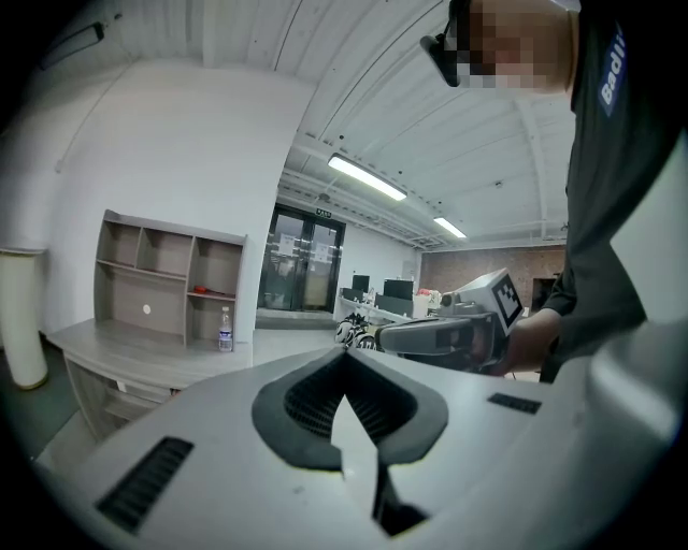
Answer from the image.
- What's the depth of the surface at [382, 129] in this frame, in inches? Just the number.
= 58.2
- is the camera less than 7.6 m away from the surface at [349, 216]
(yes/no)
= Yes
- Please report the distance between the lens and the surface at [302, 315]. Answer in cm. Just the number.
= 359.3
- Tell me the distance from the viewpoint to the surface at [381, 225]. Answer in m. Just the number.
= 4.135
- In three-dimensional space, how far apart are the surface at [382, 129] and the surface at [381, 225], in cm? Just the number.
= 273.3
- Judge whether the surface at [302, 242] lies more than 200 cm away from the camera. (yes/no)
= Yes
